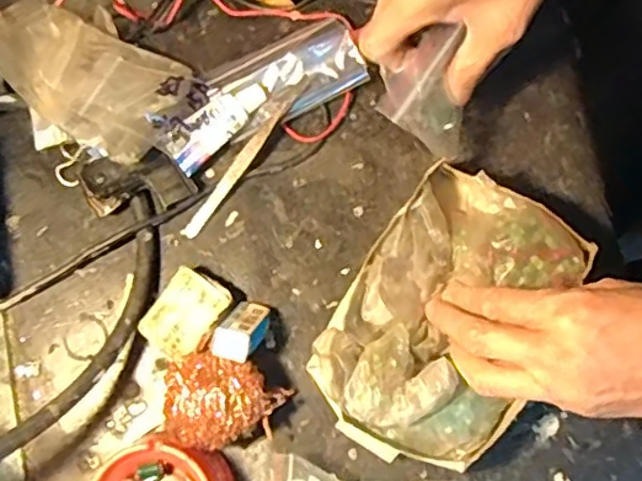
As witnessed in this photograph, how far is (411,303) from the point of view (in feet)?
1.474

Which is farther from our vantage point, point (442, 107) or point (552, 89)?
point (552, 89)

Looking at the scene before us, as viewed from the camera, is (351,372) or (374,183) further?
(374,183)

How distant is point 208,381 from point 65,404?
0.285 feet

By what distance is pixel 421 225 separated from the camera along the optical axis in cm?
46.8

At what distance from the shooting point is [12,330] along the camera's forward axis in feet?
1.611

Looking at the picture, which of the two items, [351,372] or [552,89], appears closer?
[351,372]

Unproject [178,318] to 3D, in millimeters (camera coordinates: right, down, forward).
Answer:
(-94, 51, 468)

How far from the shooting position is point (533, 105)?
0.524 meters

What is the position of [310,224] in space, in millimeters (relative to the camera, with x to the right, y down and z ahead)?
(-7, -11, 506)

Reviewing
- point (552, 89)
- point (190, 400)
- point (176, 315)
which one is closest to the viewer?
point (190, 400)

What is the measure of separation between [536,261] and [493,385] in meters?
0.096

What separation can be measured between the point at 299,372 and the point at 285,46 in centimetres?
23.8

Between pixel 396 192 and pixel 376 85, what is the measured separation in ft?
0.270

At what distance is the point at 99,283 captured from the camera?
0.501 meters

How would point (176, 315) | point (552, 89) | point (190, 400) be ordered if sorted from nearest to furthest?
point (190, 400) → point (176, 315) → point (552, 89)

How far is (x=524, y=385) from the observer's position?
1.281 ft

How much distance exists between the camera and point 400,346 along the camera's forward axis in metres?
0.437

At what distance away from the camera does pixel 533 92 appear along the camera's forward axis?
0.525 m

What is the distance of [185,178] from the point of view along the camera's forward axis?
0.495 m

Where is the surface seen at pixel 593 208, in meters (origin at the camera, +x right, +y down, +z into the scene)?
(0.195, -0.023, 0.508)

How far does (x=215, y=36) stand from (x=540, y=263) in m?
0.291

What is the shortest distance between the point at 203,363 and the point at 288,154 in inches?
6.49
